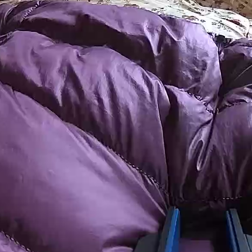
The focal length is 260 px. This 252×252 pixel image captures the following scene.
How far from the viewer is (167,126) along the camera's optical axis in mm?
127

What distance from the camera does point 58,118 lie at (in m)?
0.11

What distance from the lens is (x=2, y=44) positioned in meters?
0.15

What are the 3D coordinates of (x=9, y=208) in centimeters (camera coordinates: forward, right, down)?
(8.7, -4.4, 2.8)

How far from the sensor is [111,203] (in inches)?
3.75

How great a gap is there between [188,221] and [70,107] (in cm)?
7.4

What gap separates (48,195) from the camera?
0.09 metres

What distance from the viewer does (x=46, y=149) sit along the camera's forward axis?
0.326 feet

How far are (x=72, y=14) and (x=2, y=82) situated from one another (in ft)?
0.24

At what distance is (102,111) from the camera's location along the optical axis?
0.12m

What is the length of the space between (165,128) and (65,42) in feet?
0.27

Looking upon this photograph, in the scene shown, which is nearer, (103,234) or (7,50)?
(103,234)

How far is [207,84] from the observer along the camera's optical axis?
0.14 m

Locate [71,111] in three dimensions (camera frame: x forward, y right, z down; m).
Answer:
(0.115, -0.024, -0.007)

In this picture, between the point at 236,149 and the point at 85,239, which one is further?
the point at 236,149

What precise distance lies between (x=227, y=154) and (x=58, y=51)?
10.4 centimetres

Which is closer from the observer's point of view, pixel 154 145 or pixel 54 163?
pixel 54 163

